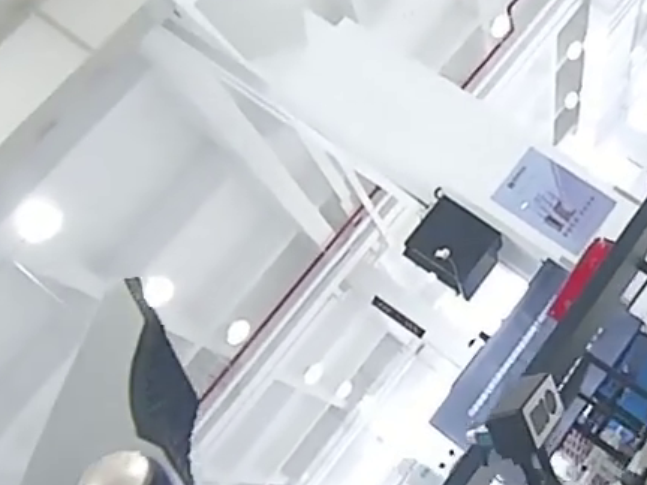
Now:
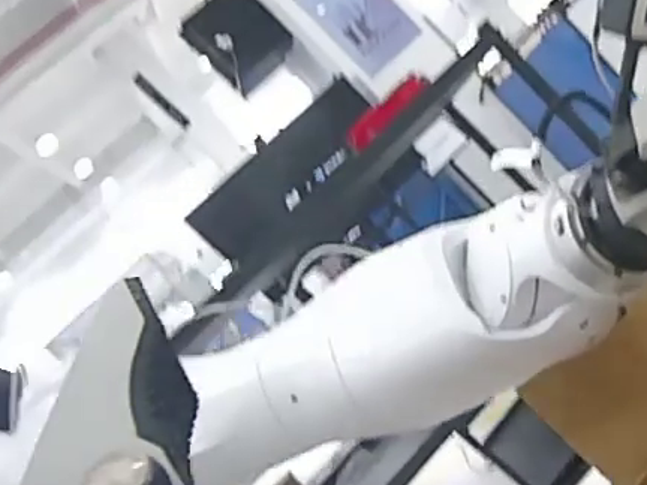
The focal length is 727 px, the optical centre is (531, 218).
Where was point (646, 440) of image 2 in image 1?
out of view
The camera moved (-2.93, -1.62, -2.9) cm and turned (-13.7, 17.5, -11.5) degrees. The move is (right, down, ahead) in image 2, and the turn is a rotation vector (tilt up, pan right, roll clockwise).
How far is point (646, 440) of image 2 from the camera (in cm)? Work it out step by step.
Match in image 1: out of view, so can't triangulate
Depth: about 50.3 cm
